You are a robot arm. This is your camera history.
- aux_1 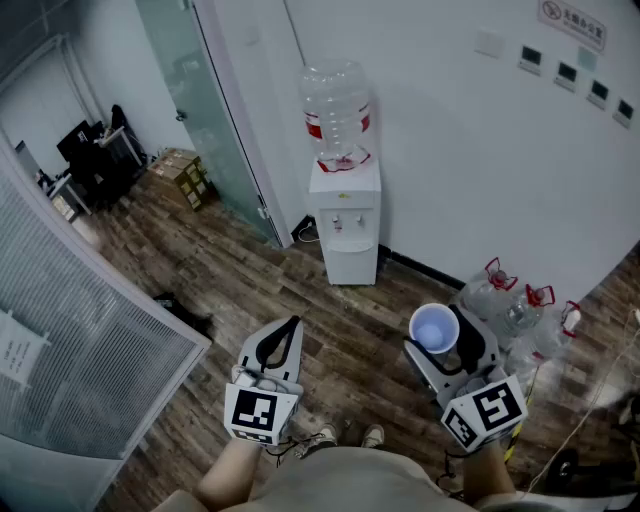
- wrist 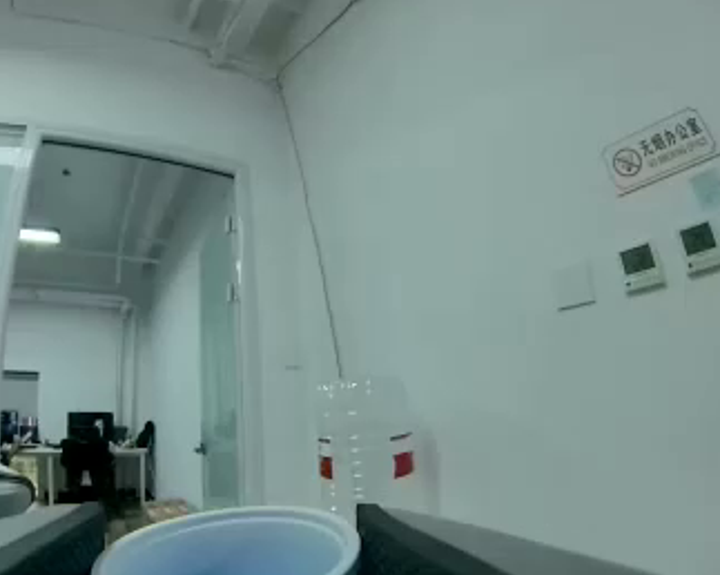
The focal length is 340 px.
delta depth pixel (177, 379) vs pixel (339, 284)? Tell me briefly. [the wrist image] It's 1.5 meters farther away.
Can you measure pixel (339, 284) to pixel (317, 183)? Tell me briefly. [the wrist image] About 0.5 meters apart.
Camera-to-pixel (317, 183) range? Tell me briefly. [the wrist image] That's 1.5 meters.
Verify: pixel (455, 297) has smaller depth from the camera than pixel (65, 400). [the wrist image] Yes.
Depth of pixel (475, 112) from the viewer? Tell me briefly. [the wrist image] Its depth is about 1.0 meters.
